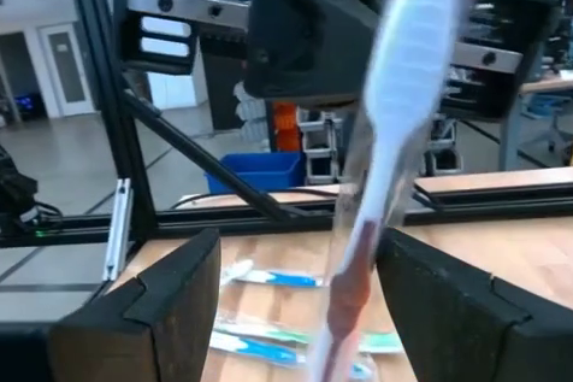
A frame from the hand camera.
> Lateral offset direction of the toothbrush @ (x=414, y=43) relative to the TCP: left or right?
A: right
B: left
A
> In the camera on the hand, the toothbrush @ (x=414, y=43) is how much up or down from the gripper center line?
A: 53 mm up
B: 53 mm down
A
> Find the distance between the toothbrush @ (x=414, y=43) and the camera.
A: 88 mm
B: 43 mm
A
